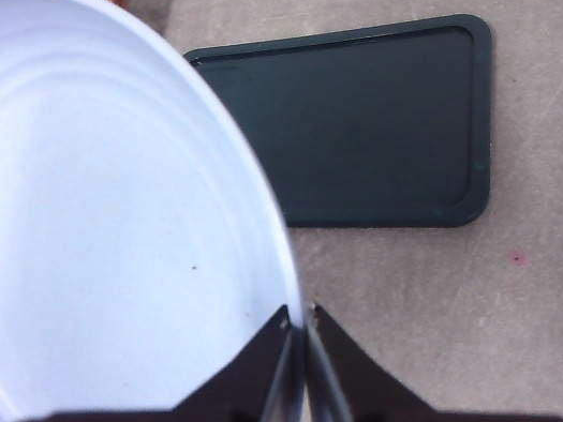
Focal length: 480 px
Operator: Give the depth of the plate at (100, 227) relative to the camera.
(A) 0.18 m
(B) 0.26 m
Robot: A
Operator: How far is the plate at (100, 227) from the spot at (332, 129)?
(A) 0.43 m
(B) 0.81 m
(C) 0.23 m
(D) 1.51 m
Robot: C
Operator: The spot at (205, 377) or the spot at (450, 117): which one is farther away from the camera?
(A) the spot at (450, 117)
(B) the spot at (205, 377)
Robot: A
Operator: depth check: the spot at (35, 345) vs the spot at (332, 129), which is farther
(A) the spot at (332, 129)
(B) the spot at (35, 345)
Robot: A
Operator: What's the distance from my viewpoint to the spot at (245, 127)?
(A) 0.40 m
(B) 0.81 m
Robot: A
Operator: Find the depth of the spot at (16, 214).
(A) 0.53 m
(B) 0.19 m
(C) 0.31 m
(D) 0.11 m
Robot: B
